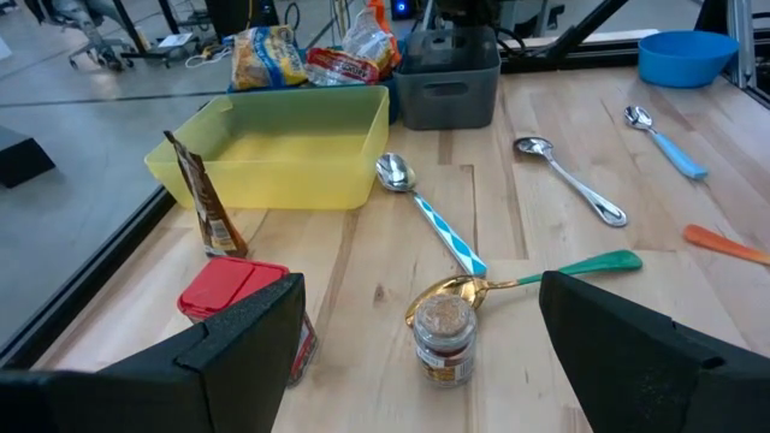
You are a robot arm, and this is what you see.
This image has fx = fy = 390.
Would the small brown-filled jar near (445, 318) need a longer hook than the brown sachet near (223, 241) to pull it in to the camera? No
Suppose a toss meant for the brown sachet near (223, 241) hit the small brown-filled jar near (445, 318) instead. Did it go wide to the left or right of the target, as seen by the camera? Right
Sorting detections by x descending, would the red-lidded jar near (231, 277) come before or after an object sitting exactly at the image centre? After
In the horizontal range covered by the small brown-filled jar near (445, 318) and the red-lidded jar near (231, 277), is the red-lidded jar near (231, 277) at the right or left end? Left
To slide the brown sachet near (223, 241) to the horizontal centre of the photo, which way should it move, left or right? Right
